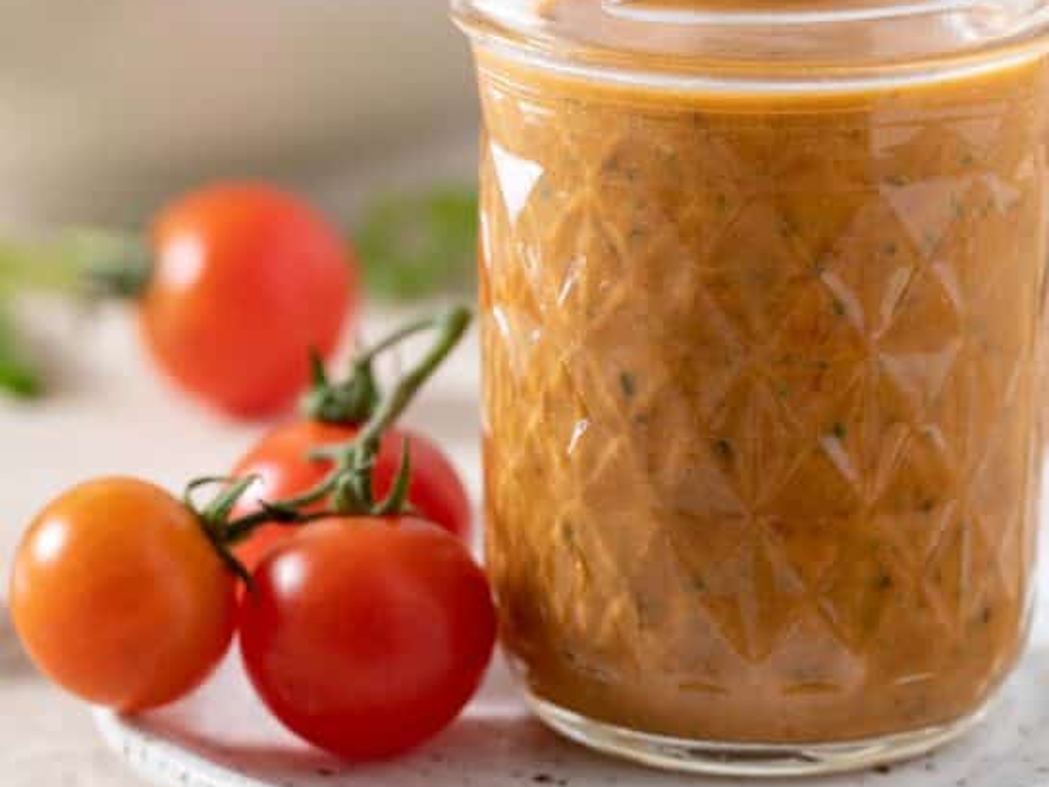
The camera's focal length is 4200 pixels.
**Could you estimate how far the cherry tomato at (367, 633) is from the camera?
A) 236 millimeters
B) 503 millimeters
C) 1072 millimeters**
B) 503 millimeters

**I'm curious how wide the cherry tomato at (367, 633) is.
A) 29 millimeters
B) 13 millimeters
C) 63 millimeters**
A) 29 millimeters

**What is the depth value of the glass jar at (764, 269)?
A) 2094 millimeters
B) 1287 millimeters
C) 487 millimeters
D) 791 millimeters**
C) 487 millimeters

